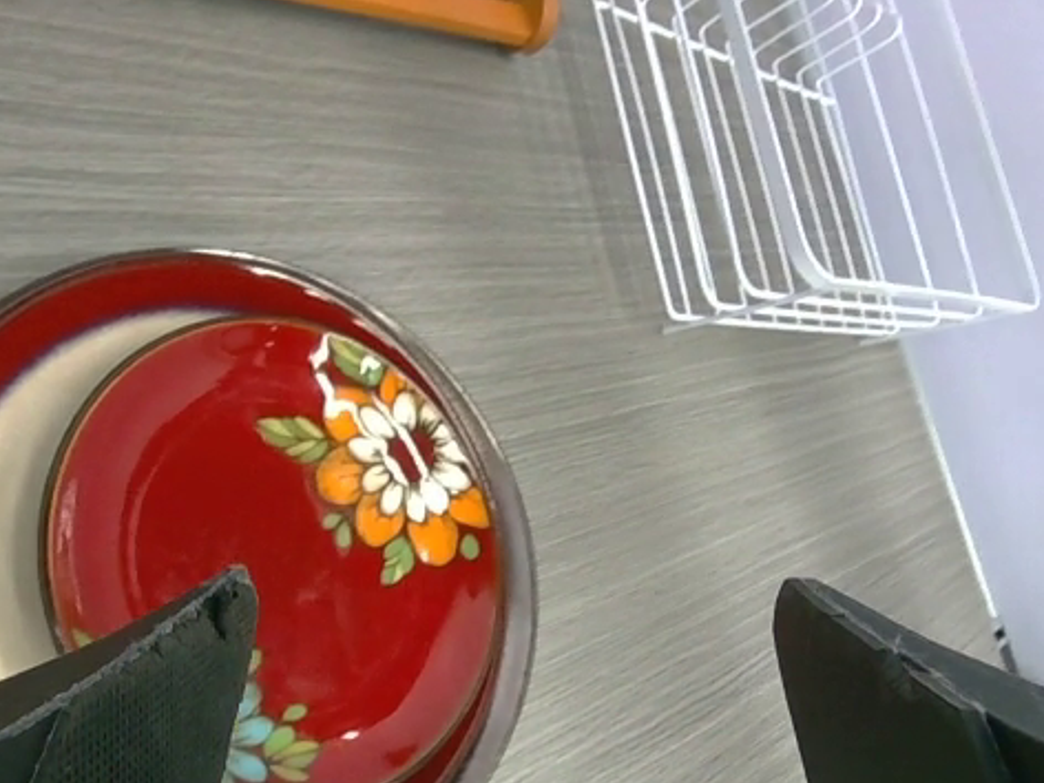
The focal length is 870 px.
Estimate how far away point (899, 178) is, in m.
0.741
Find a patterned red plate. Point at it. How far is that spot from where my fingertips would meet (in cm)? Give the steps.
Where the fingertips would meet: pixel (522, 593), depth ≈ 14.9 cm
Patterned red plate: pixel (253, 527), depth ≈ 27.9 cm
Ahead = object depth - fingertip depth = 27.9 - 14.9 = 13.0 cm
Right of the fingertips ≈ -8.9 cm
Down from the fingertips ≈ -0.5 cm
Straight-line distance = √(ahead² + right² + down²) = √(13.0² + (-8.9)² + (-0.5)²) = 15.8 cm
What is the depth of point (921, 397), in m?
0.701
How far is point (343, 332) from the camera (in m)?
0.312
